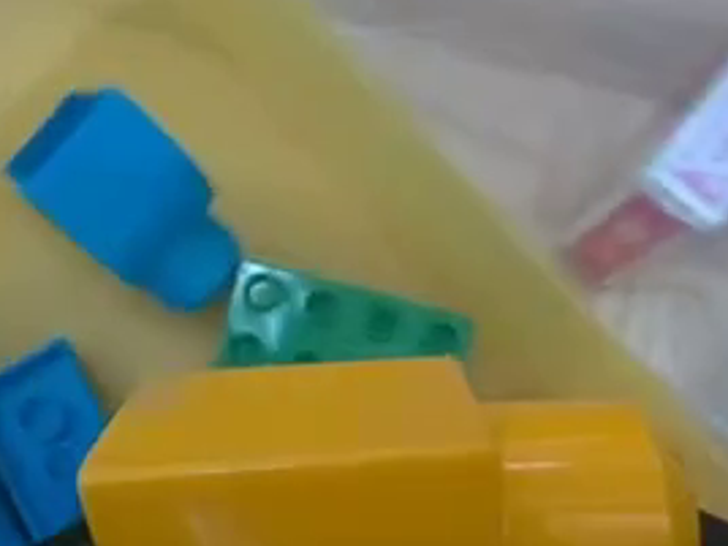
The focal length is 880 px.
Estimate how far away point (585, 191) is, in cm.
25.6
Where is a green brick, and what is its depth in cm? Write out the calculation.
Location: (305, 319)
Opposite edges: (229, 313), (457, 313)
Apparent size = 457 - 229 = 228 px
True size ≈ 6.0 cm
Distance from the camera = focal length * true size / apparent size = 880 * 6.0 / 228 = 23.2 cm
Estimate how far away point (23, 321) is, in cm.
25.7
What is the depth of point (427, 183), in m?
0.24
